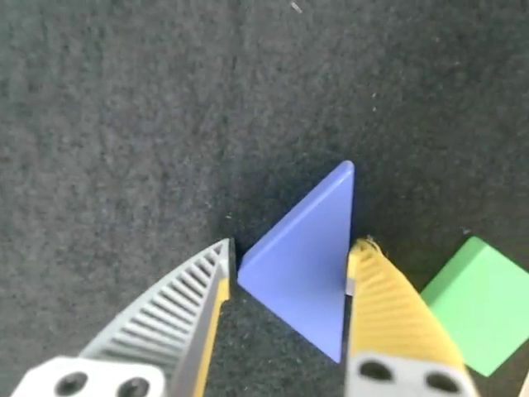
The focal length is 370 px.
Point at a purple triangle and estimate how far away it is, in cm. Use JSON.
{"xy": [302, 265], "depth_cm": 11.1}
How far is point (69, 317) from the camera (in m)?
0.121
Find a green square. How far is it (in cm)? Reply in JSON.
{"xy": [484, 302], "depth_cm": 11.2}
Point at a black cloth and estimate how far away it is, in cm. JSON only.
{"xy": [124, 124], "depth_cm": 10.1}
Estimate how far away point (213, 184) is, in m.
0.107
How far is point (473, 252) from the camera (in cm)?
11.0
